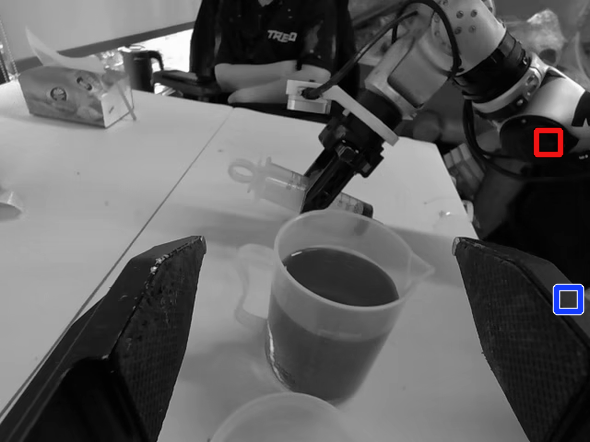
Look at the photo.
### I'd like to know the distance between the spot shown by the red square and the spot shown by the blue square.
12.6 inches.

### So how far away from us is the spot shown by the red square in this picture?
12.6 inches.

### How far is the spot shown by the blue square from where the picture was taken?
2.6 inches.

